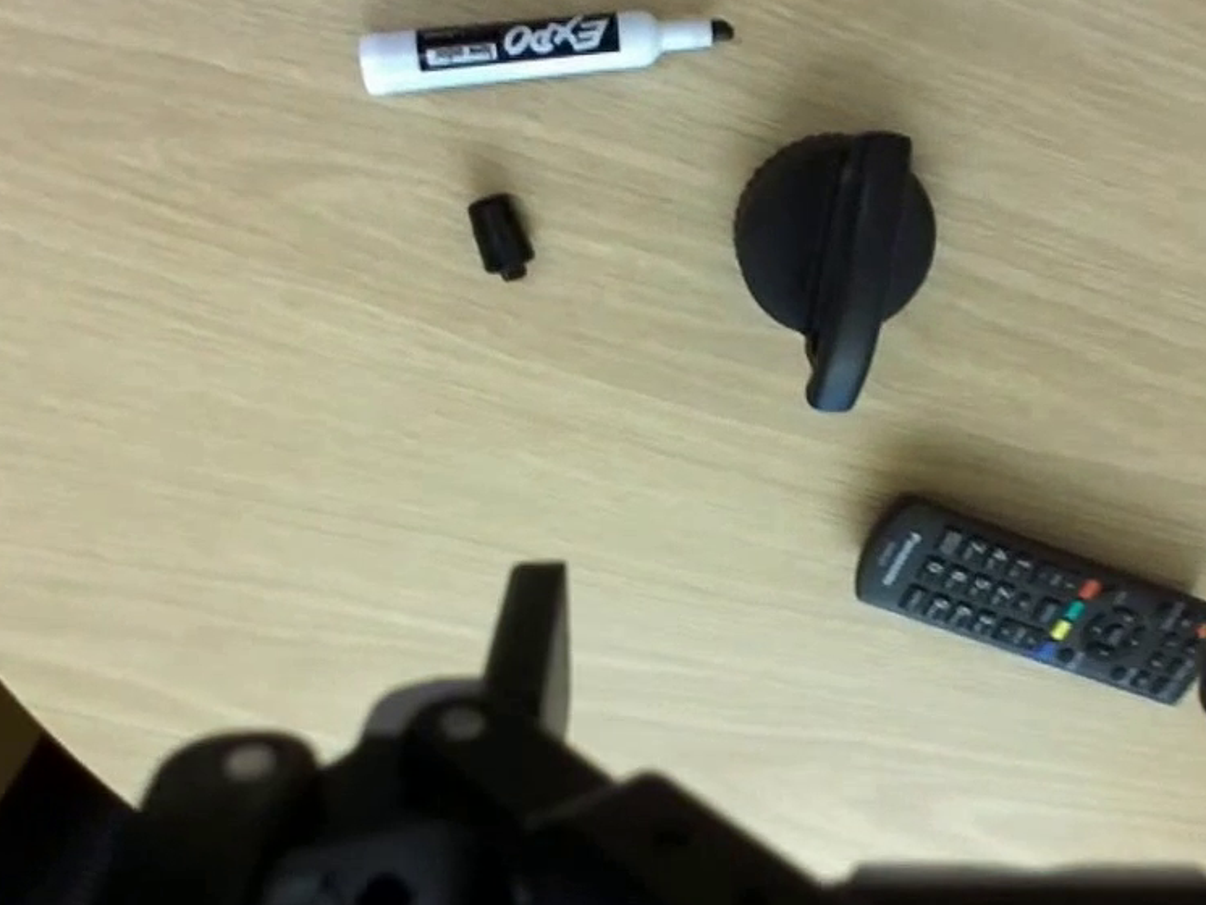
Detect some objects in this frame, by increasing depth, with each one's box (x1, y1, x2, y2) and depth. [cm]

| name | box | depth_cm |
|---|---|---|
| white dry-erase marker | [359, 11, 734, 95] | 37.0 |
| black knob | [734, 133, 936, 412] | 38.6 |
| black marker cap | [469, 194, 533, 281] | 40.4 |

